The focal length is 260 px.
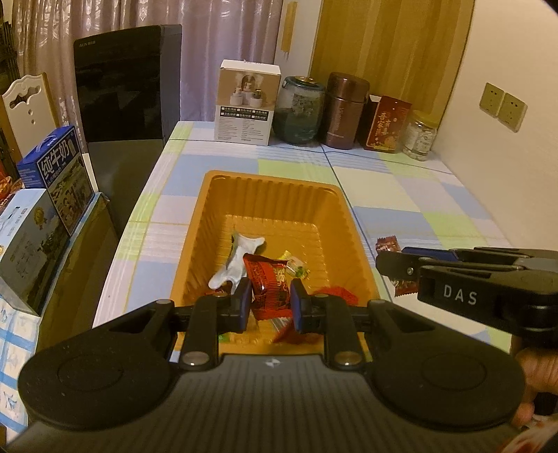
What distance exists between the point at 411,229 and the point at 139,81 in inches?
32.08

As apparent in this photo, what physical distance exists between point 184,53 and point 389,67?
114.8 cm

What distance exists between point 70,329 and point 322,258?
0.760 m

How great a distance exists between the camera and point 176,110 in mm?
874

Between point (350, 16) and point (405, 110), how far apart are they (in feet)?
0.991

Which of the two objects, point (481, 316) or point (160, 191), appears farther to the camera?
point (160, 191)

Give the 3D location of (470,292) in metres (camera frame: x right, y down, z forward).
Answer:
(0.098, 0.036, 0.097)

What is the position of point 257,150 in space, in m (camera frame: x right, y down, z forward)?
(-0.034, -0.162, 0.595)

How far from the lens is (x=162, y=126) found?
2.442 ft

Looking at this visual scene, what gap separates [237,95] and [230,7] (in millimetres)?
1028

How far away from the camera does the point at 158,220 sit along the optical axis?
38.4 centimetres

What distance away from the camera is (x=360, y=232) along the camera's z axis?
43.7 cm

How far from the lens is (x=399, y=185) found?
57.4 centimetres

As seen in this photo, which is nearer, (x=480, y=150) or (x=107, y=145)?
(x=480, y=150)

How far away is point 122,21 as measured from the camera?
3.081ft

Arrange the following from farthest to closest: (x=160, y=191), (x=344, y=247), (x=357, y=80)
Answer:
(x=357, y=80) > (x=160, y=191) > (x=344, y=247)

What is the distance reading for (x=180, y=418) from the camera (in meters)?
0.039

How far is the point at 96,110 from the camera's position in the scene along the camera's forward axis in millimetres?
658

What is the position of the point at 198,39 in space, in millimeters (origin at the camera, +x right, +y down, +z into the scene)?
(-412, -1020, 1171)

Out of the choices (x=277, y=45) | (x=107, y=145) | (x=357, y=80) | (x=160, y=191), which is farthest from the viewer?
(x=277, y=45)

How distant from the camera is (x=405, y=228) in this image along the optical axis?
0.457 meters

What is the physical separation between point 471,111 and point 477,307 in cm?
82.1

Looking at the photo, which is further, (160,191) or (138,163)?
(138,163)
